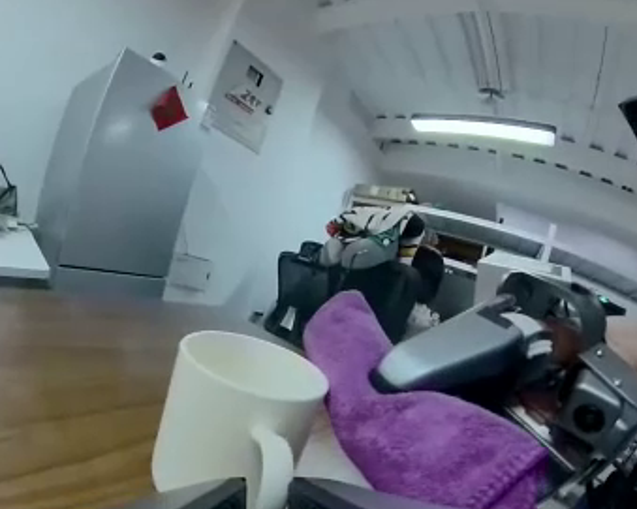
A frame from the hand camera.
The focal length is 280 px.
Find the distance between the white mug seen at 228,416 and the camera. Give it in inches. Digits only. 3.8
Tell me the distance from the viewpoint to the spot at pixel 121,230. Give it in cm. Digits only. 101.6
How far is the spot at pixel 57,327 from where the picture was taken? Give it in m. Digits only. 0.251
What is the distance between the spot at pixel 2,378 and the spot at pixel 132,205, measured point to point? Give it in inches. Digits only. 42.8
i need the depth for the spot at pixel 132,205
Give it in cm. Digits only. 104.4
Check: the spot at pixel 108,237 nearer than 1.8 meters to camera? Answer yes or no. Yes.
